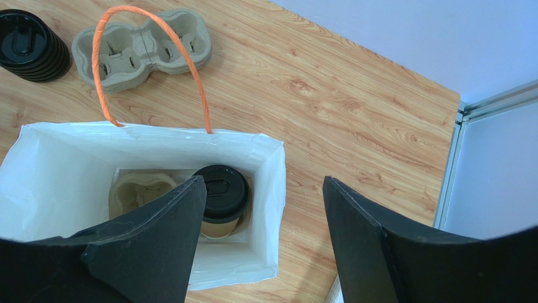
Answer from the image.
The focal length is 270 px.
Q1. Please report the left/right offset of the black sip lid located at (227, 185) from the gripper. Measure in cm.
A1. Left: 5 centimetres

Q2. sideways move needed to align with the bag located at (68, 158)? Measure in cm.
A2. Left: 19 centimetres

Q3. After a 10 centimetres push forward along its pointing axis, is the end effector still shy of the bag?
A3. No

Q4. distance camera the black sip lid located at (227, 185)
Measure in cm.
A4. 37 centimetres

